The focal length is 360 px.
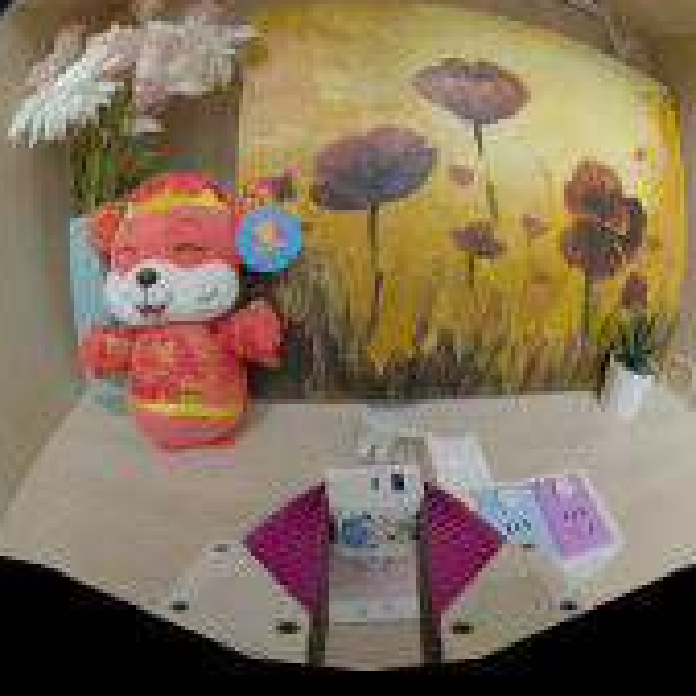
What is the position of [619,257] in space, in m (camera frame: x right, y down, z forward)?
(0.276, -0.093, 0.281)

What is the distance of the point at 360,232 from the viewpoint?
28.7 cm

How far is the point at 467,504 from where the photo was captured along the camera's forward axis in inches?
7.57

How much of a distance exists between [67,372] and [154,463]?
0.614ft

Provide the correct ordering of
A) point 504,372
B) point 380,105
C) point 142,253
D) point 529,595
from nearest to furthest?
point 529,595
point 142,253
point 380,105
point 504,372

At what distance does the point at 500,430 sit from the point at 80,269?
40.2 centimetres

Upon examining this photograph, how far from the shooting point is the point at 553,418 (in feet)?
1.00

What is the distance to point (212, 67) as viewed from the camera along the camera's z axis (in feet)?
0.67

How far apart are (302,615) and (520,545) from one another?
7.0 centimetres

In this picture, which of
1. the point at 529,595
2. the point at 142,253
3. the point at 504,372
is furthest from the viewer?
the point at 504,372

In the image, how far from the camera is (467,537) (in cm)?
10.3

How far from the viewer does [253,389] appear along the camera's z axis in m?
0.33

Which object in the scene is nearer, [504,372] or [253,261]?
[253,261]

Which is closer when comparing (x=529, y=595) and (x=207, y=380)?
(x=529, y=595)

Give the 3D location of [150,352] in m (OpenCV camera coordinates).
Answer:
(-0.150, 0.003, 0.245)

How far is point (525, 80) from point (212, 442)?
1.444 feet

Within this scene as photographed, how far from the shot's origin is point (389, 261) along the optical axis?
0.963 ft

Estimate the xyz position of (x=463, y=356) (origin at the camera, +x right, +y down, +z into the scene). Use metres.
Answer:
(0.105, 0.008, 0.317)

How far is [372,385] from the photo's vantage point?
0.33m

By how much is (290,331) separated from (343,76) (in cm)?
23.4

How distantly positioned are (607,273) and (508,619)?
348mm

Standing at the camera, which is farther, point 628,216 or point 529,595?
point 628,216

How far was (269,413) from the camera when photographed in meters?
0.33
